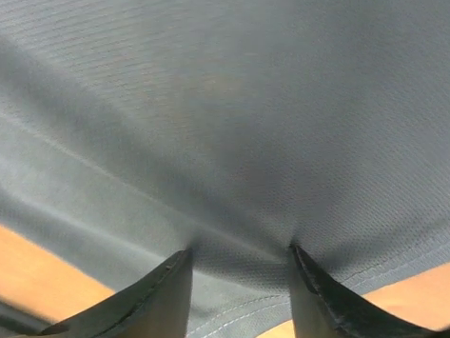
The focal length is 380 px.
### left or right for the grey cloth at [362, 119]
Relative to the end effector, the grey cloth at [362, 119] falls on the right.

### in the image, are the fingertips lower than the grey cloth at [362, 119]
Yes.

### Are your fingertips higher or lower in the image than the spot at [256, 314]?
The fingertips are higher in the image.

